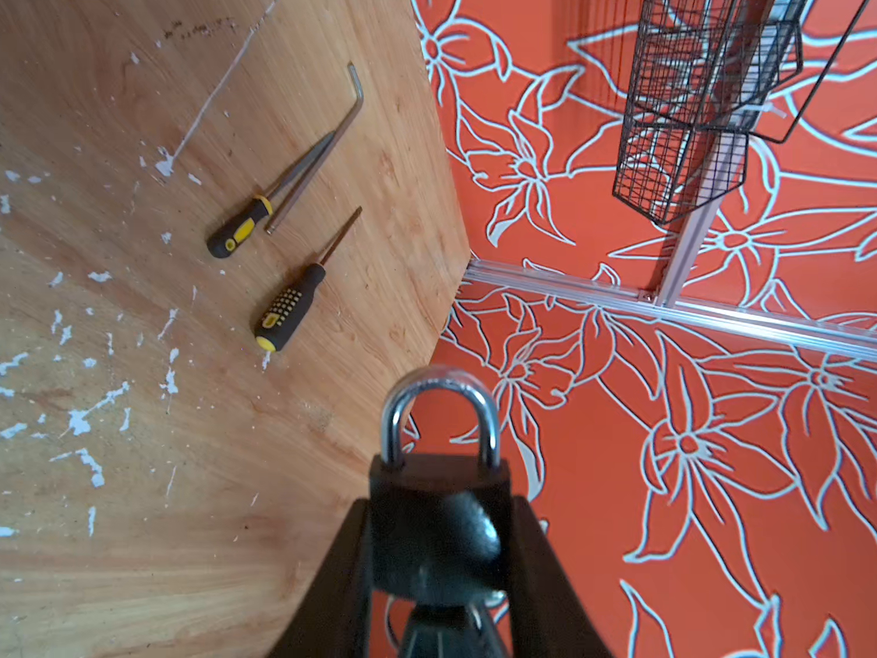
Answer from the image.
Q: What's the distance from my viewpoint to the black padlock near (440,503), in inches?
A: 3.3 in
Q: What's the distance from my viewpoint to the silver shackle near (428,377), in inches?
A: 3.6 in
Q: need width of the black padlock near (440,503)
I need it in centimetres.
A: 3.1 cm
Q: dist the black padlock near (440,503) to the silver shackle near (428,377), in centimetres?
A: 2.5 cm
